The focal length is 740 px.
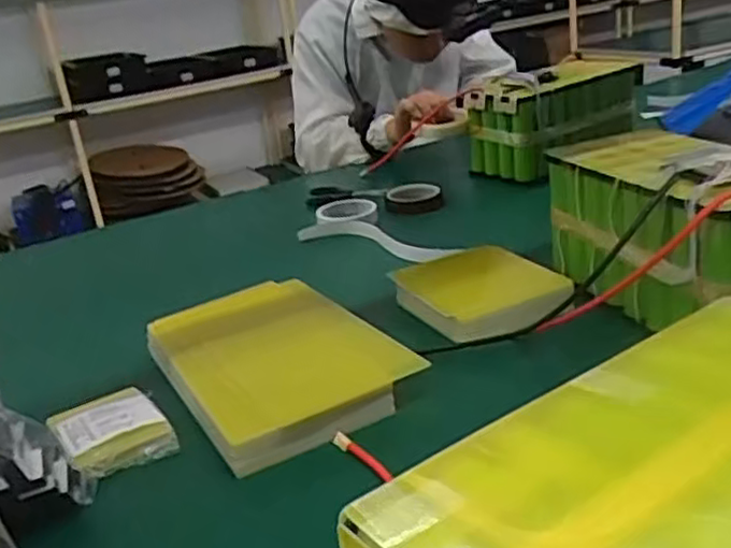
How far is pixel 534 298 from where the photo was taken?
718 millimetres

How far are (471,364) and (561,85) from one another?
0.592m

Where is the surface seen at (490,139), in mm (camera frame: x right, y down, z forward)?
(190, -205, 1129)

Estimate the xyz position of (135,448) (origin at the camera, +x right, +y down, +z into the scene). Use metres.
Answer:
(-0.186, 0.141, 0.601)

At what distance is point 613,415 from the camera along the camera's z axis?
0.337m

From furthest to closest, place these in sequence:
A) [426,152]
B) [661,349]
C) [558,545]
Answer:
1. [426,152]
2. [661,349]
3. [558,545]

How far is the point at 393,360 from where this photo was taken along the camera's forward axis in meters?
0.635

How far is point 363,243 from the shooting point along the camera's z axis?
39.15 inches

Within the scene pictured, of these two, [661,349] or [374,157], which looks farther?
[374,157]

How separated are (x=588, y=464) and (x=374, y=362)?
34.2cm

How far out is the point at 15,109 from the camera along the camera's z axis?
251.9cm

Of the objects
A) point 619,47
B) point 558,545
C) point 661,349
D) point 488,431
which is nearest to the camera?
point 558,545

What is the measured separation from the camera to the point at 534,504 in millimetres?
288

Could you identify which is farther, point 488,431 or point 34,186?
point 34,186

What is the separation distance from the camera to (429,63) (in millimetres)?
1360

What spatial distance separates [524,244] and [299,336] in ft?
1.396

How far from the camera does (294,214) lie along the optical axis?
3.675ft

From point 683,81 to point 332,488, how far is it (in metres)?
1.239

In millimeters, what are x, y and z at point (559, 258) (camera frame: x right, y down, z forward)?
(216, -17, 828)

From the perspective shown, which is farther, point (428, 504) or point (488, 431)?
point (488, 431)

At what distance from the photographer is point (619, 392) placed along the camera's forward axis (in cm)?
35.6

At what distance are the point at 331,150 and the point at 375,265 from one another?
451mm

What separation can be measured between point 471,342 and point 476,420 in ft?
0.258
